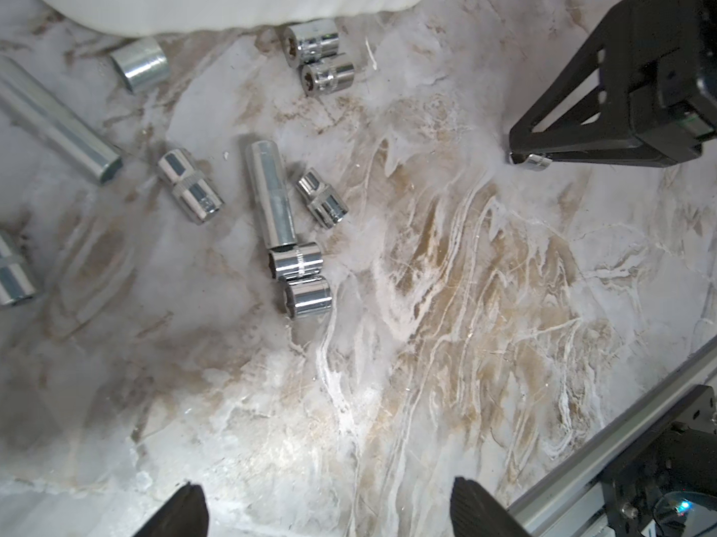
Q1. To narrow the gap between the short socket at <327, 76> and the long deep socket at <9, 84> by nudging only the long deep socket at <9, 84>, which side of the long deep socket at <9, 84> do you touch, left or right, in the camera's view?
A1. Left.

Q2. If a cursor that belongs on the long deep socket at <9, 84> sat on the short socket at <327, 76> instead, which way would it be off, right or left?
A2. Right.

